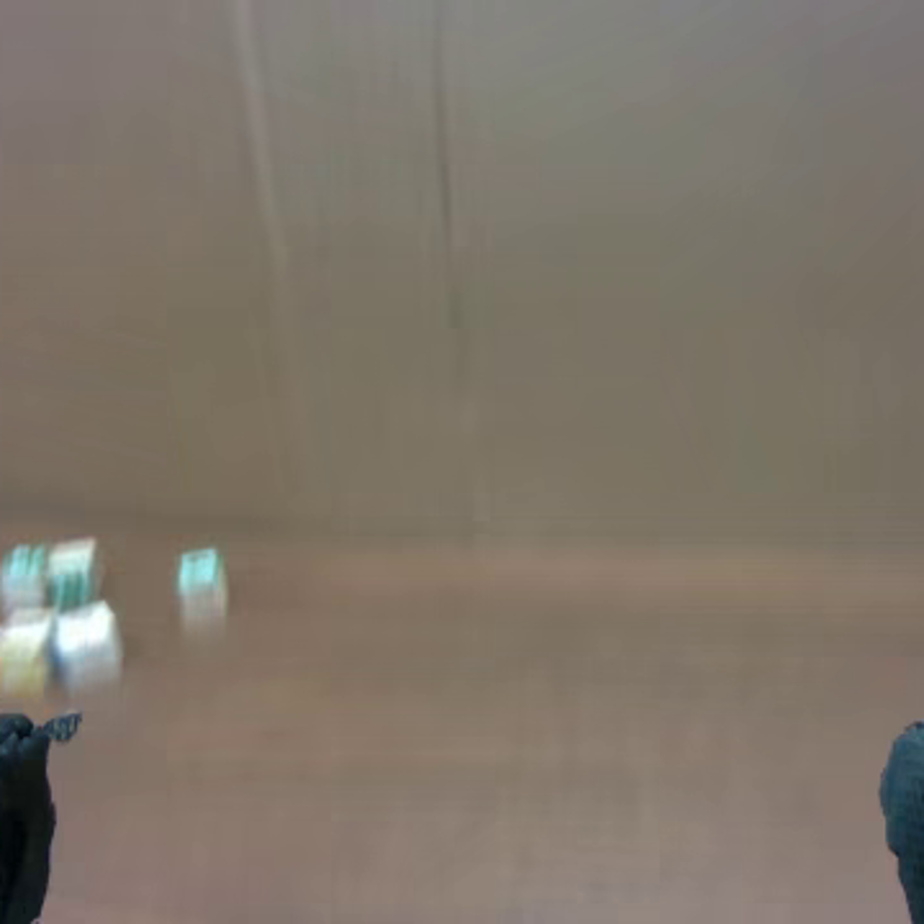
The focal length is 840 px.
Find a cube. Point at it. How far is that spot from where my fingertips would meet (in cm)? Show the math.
Where the fingertips would meet: at (486, 765), depth ≈ 9.5 cm
Cube: at (88, 627), depth ≈ 50.8 cm
Ahead = object depth − fingertip depth = 50.8 − 9.5 = 41.3 cm
Right of the fingertips ≈ -24.5 cm
Down from the fingertips ≈ 6.8 cm
Straight-line distance = √(ahead² + right² + down²) = √(41.3² + (-24.5)² + 6.8²) = 48.5 cm
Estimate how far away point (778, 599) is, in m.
0.544
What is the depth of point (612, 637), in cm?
51.7
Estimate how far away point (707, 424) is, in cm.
59.2
